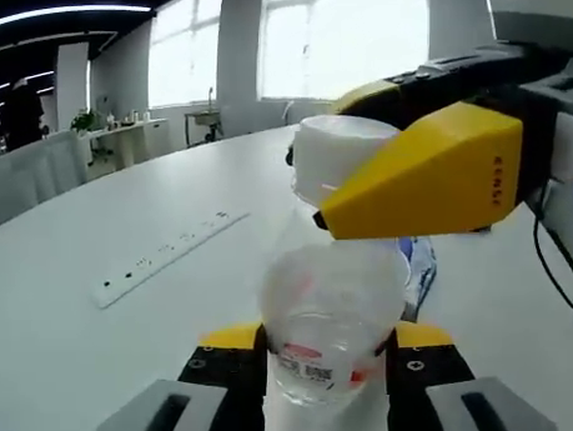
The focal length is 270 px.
> For my depth test, please say which of pixel 194,1 and pixel 257,261 is the farther object.
Pixel 194,1.
> Which is the far one, pixel 171,141 or pixel 367,106?
pixel 171,141
> Is pixel 189,164 further back in the scene than pixel 477,364? Answer yes or no.
Yes
> Pixel 529,227 is how far from pixel 477,364?
Estimated: 15.5 in.
> What's the distance from my viewpoint to pixel 529,227?
14.1 in or so.
> dist pixel 257,261 to pixel 189,164?
I get 22.4 in.
